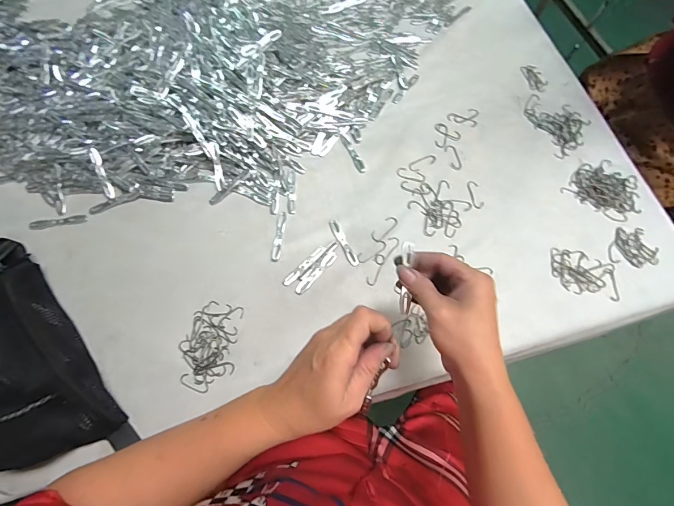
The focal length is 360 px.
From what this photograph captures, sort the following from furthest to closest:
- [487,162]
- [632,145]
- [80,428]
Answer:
[632,145] → [487,162] → [80,428]

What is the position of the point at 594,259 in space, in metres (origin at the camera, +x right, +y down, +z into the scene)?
(0.341, 0.009, 0.469)

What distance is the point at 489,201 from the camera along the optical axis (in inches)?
19.53

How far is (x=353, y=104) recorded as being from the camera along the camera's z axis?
544 mm

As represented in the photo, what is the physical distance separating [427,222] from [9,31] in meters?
0.729

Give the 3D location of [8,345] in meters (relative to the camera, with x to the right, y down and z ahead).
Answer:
(-0.319, 0.090, 0.348)

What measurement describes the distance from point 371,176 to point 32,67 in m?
0.532

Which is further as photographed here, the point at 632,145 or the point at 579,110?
the point at 632,145

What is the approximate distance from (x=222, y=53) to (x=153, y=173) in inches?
7.91

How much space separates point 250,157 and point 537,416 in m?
1.327

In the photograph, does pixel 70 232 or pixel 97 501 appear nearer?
pixel 97 501

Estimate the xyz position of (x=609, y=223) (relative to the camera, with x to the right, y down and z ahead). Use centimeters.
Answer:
(37.7, -4.0, 49.0)

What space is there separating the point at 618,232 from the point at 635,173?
10.9cm

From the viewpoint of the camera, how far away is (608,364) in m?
1.206

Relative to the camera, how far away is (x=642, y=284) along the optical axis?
451 mm

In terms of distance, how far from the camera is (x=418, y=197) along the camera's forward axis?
0.495 metres

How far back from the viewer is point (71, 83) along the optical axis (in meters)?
0.521

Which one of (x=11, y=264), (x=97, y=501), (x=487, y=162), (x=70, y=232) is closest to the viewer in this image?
(x=97, y=501)

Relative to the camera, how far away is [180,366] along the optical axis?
40.2 cm

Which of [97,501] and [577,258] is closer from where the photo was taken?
[97,501]

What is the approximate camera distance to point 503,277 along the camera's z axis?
45.4cm

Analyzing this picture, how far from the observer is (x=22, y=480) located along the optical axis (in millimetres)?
365

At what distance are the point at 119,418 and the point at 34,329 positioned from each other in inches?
4.81
